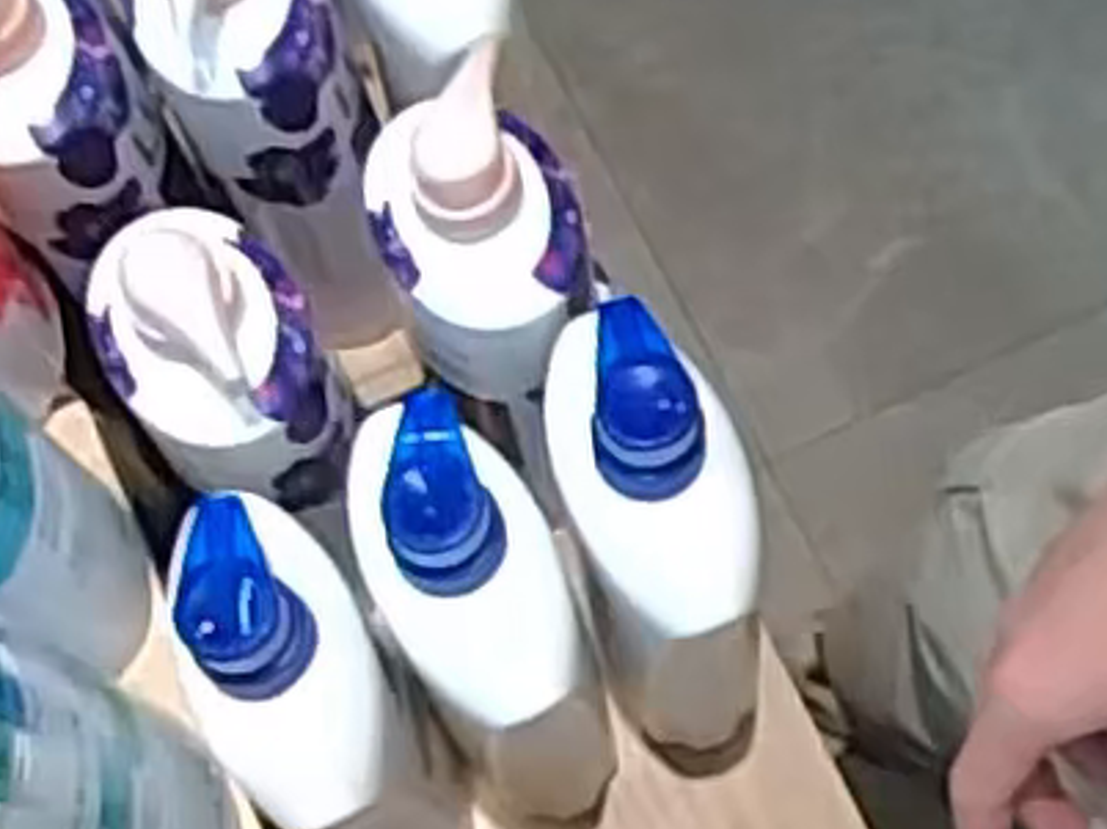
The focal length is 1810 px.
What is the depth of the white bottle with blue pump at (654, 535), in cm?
65.5
